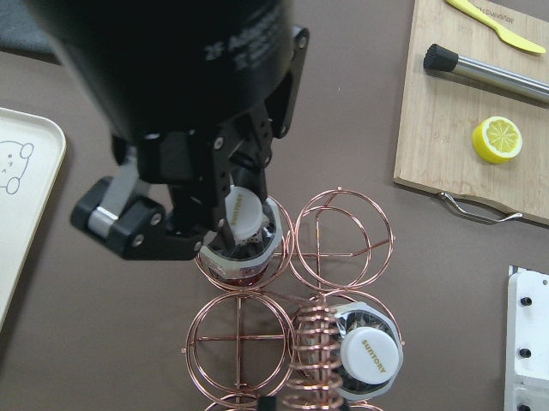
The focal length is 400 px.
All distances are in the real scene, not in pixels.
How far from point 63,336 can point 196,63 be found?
14.44 inches

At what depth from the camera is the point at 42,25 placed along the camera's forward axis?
4.65 inches

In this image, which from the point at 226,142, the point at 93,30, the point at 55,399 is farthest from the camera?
the point at 55,399

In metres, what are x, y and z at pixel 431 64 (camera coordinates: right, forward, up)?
(0.211, 0.535, 0.193)

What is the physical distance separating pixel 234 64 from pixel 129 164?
0.08 metres

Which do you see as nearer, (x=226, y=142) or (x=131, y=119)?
(x=131, y=119)

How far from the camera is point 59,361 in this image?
0.39 metres

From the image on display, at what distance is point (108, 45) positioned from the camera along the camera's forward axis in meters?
0.12

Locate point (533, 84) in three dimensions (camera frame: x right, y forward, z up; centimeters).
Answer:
(36.0, 55.3, 17.3)

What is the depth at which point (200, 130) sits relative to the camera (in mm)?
160

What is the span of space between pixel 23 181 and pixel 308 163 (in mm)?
317

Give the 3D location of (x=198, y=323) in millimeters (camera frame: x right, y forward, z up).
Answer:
(-79, 416, -120)

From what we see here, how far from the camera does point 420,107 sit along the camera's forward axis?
0.53 meters

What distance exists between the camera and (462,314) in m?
0.47

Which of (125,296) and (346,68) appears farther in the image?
(346,68)

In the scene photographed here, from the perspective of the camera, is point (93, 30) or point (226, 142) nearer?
point (93, 30)

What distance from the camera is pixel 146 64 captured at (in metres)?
0.12

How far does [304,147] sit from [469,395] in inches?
13.50

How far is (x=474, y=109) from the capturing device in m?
0.55

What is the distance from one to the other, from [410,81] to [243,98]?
0.46m

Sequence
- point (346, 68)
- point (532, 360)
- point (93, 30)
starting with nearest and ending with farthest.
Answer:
point (93, 30) → point (532, 360) → point (346, 68)

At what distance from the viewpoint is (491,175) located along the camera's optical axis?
520mm

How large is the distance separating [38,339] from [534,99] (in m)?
0.69
